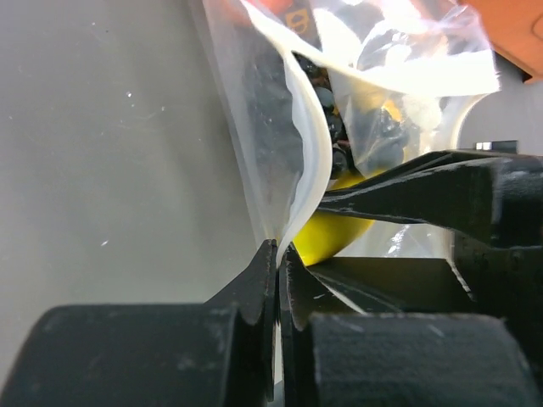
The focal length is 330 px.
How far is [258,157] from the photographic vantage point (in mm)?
238

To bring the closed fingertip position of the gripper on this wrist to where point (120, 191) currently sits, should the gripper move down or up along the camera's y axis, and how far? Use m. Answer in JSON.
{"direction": "up", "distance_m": 0.027}

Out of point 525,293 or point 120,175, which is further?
point 120,175

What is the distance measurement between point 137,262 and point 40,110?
0.337 feet

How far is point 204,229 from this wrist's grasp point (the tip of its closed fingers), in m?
0.092

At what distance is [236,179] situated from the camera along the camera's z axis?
238 mm

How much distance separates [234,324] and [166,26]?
0.235 m

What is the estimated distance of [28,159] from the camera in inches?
7.15

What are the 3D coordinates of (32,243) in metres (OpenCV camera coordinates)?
(-0.135, 0.022, 0.181)

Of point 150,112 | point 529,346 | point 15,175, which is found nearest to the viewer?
point 529,346

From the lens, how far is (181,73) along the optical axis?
222mm

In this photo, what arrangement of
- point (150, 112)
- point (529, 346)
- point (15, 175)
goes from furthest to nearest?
point (150, 112), point (15, 175), point (529, 346)

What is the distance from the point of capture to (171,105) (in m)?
0.219

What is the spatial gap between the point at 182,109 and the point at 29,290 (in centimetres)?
13.9

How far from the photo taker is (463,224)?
0.304 feet

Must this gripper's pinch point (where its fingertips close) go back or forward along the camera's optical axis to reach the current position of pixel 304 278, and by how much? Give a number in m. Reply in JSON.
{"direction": "back", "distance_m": 0.051}

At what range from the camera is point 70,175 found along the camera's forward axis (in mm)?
191

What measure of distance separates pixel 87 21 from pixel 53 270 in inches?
5.86

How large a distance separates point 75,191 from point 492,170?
0.203m

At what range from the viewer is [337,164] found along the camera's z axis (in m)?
0.190

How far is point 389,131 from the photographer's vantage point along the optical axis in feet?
0.589

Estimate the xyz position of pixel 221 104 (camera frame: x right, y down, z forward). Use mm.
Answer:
(-39, -70, 235)

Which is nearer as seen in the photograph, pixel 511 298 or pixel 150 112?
pixel 511 298

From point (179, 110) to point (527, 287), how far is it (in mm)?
206

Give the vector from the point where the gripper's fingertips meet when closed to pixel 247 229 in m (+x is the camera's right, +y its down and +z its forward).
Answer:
(-0.022, -0.001, 0.092)

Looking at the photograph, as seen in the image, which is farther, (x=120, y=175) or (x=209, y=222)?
(x=209, y=222)

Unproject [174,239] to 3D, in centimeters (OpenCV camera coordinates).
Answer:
(-6.6, 2.3, 21.7)
